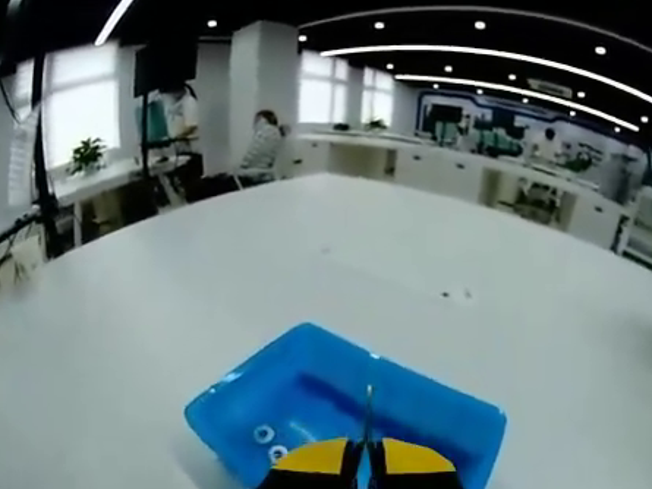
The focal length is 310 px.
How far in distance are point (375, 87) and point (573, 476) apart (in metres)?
6.063

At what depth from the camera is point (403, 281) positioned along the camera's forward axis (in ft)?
1.330

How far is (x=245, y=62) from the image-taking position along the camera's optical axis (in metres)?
3.470

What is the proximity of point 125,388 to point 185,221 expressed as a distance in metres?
0.475

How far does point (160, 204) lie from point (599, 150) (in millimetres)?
5405

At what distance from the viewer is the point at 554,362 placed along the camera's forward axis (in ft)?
0.820

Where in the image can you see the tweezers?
(368, 420)

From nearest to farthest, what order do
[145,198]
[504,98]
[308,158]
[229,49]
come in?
[145,198] < [308,158] < [229,49] < [504,98]

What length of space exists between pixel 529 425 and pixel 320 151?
3236 mm

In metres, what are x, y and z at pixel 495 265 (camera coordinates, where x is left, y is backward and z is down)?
(-0.283, -0.463, 0.029)

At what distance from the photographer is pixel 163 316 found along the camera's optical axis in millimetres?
325

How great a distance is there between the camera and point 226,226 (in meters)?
0.605

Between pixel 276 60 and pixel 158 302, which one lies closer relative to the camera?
pixel 158 302

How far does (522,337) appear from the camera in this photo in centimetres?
29.2

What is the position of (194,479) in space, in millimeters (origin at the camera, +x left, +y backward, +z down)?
(97, -153, 154)

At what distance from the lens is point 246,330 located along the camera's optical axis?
0.309m

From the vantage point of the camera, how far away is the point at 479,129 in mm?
4377

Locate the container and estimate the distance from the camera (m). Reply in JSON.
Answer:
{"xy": [330, 406], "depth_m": 0.218}

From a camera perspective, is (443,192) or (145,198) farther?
(443,192)
